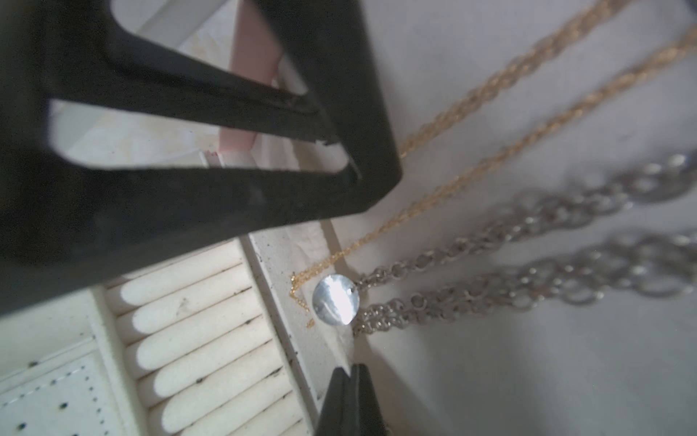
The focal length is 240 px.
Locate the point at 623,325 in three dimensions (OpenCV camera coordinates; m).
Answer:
(0.051, 0.016, 0.045)

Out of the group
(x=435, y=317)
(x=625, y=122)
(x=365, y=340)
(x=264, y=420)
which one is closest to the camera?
(x=625, y=122)

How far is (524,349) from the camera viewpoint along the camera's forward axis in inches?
2.23

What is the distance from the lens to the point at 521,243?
5.2 cm

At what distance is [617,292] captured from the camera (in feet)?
0.145

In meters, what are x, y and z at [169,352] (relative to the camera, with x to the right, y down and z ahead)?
(-0.085, 0.054, 0.118)

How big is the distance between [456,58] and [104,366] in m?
0.169

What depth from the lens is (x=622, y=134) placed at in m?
0.039

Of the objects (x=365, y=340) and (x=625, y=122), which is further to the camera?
(x=365, y=340)

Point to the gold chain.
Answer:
[471,173]

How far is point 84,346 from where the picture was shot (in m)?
0.107

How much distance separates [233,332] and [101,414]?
56 millimetres

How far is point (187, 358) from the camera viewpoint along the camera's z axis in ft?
0.396

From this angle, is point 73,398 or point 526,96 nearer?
point 526,96

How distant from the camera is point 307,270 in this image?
4.35 inches

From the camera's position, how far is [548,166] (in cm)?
4.6

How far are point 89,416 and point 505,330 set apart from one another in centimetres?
15.8

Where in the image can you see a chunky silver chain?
(529,222)

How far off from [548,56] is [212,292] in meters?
0.150
